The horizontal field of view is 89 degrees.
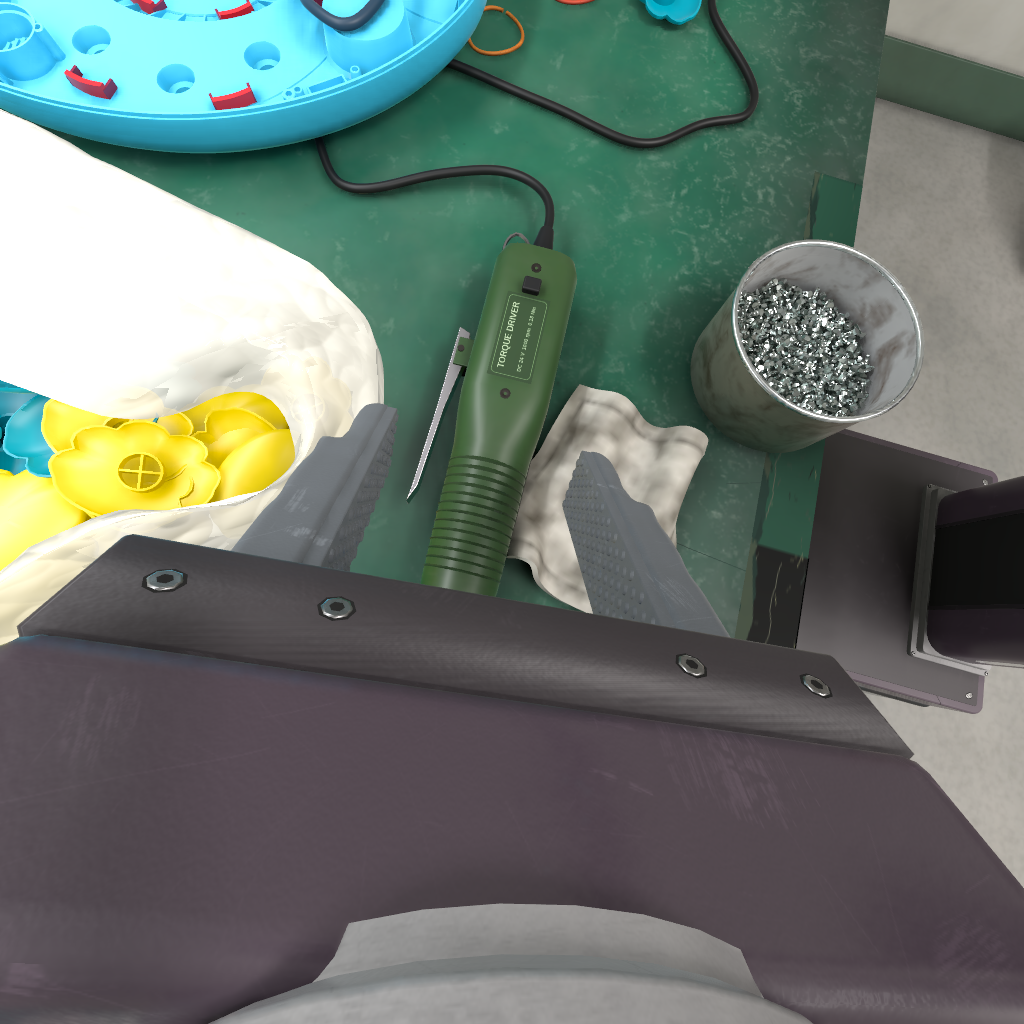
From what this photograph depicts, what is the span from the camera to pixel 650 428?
0.851 feet

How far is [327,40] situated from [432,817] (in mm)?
362

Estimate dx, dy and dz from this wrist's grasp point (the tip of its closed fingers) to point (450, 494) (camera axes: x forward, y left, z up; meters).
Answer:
(0.035, 0.016, -0.011)

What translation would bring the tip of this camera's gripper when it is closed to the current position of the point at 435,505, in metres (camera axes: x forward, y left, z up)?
(0.065, 0.027, -0.015)

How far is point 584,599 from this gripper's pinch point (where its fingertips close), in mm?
89

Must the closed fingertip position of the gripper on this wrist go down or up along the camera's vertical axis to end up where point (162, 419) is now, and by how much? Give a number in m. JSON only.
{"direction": "up", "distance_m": 0.022}

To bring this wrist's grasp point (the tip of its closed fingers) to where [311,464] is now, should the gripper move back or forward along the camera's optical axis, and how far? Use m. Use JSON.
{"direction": "back", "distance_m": 0.063}

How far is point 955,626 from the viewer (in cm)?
71.9

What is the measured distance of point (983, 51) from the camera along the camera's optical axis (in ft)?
3.82

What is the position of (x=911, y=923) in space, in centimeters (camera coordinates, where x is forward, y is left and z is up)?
(4.8, -3.8, -3.9)

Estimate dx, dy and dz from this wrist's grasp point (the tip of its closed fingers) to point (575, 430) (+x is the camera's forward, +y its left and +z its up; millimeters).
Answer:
(69, -41, 22)

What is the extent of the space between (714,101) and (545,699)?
38.5 cm

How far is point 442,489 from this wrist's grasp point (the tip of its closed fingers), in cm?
5.1

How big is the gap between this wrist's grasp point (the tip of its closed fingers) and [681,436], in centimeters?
10.9

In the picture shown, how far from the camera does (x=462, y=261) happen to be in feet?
0.91

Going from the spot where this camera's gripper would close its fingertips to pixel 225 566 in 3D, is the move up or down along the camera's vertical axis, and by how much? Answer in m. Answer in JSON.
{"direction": "down", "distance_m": 0.026}

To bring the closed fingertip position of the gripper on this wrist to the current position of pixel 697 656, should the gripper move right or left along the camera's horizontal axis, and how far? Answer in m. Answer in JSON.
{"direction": "right", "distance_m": 0.038}

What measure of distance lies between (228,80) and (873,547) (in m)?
0.93

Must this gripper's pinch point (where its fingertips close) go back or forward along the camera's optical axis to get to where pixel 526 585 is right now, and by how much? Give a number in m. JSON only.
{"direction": "forward", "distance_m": 0.060}

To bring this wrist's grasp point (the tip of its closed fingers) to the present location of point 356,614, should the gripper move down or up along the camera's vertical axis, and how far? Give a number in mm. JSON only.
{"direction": "down", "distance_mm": 32}
